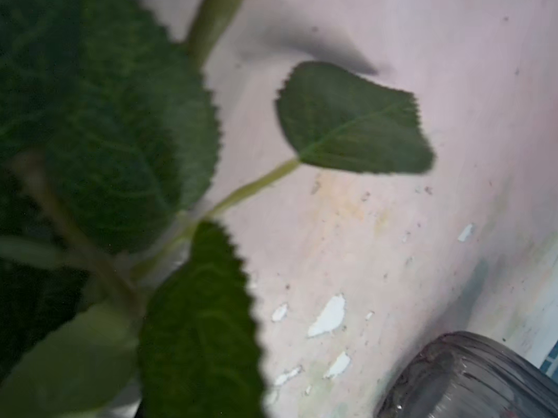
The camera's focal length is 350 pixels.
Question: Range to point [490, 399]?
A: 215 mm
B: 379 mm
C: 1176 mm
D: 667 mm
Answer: A

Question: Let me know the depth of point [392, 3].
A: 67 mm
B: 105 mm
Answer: B

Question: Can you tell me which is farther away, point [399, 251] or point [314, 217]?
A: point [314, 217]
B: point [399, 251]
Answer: B

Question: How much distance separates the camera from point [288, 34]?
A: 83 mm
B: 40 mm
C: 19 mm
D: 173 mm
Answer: A

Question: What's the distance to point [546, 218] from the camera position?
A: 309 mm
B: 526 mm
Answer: A

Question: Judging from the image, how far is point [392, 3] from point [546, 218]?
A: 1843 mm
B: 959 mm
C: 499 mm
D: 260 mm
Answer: D

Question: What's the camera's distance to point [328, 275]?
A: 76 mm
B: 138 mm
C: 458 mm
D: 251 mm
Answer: B

